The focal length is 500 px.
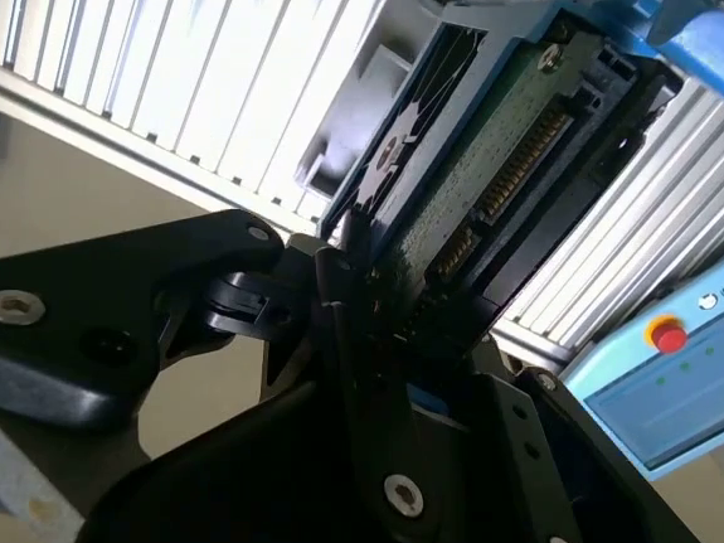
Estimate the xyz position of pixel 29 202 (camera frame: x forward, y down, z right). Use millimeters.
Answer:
(1389, -192, -923)

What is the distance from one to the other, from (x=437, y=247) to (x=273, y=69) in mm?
364

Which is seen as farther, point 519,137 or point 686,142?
point 686,142

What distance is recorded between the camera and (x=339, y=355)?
88 millimetres

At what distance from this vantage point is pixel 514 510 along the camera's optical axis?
0.07 metres

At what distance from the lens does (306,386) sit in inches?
3.53

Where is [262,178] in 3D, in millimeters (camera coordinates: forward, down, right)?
(471, -87, -93)

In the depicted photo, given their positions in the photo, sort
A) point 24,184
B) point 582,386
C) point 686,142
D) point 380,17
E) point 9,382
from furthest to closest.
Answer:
point 24,184, point 582,386, point 686,142, point 380,17, point 9,382

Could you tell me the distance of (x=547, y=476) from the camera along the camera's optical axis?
0.08 m

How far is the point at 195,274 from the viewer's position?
0.10 meters

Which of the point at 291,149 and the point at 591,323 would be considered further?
the point at 591,323

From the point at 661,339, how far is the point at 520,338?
5.33 inches

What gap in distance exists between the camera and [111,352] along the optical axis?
0.07 meters

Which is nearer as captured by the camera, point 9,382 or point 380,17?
point 9,382

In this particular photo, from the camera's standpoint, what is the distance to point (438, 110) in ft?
0.48

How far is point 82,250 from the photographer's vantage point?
83 millimetres

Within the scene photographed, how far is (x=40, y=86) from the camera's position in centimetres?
43.1

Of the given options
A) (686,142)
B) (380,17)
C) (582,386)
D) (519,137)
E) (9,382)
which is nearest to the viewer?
(9,382)

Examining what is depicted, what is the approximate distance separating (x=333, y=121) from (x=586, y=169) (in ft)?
1.17

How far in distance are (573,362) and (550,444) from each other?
1.523 ft

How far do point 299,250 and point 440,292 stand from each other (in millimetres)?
38

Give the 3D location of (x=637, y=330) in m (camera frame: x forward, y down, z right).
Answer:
(0.488, 0.059, 0.274)

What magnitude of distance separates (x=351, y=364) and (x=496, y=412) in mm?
30
